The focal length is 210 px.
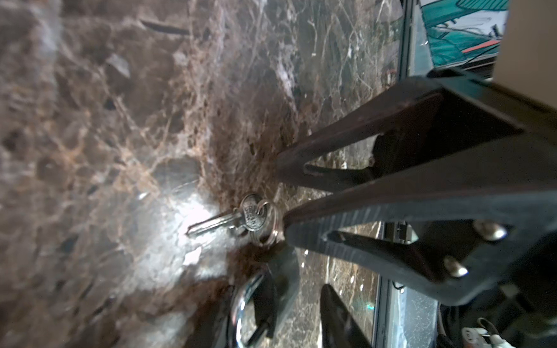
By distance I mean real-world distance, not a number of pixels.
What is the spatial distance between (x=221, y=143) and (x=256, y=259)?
57mm

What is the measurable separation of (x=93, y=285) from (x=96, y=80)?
0.056 m

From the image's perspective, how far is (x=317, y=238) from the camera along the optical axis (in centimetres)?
7.9

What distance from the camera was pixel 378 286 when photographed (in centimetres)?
24.6

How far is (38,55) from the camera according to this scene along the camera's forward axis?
5.4 cm

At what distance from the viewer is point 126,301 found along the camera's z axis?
6.8 centimetres

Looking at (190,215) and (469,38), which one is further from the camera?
(469,38)

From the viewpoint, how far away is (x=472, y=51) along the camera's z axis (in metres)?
0.454

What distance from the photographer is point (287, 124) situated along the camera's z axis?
0.124m

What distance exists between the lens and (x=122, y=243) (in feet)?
0.221

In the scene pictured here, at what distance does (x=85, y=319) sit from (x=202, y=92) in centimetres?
7.8

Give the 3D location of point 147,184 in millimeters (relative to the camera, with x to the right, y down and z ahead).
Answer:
(-44, 3, 72)

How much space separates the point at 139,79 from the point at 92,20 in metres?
0.017

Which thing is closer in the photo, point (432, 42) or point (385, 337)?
point (385, 337)

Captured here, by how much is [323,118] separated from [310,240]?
0.318 ft

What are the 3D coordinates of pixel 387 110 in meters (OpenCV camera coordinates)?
(0.048, -0.026, 0.094)

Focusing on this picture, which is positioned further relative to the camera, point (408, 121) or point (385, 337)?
point (385, 337)

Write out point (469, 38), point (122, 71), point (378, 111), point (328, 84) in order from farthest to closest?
point (469, 38), point (328, 84), point (378, 111), point (122, 71)

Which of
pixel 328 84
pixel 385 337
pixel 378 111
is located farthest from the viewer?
pixel 385 337

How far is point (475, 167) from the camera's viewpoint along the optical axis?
6.4 cm

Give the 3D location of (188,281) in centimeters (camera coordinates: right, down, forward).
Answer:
(-3.5, 3.9, 8.3)

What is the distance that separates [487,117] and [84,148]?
13.2 centimetres

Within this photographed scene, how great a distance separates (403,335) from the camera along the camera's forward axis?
0.321m
